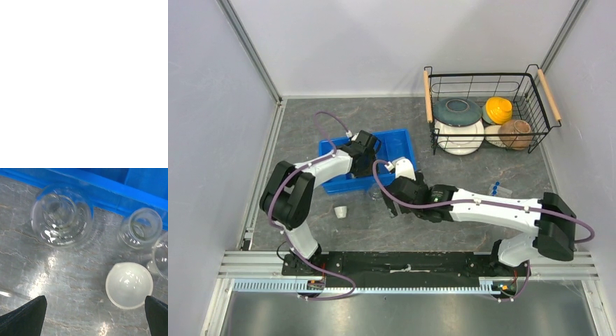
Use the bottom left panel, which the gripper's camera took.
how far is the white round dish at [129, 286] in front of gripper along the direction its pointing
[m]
0.069 meters
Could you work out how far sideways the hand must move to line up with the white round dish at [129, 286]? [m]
0.048 meters right
